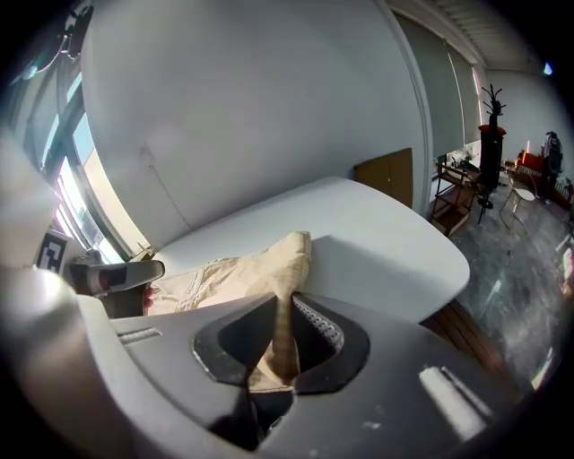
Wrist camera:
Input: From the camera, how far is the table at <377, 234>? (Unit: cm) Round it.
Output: 23 centimetres
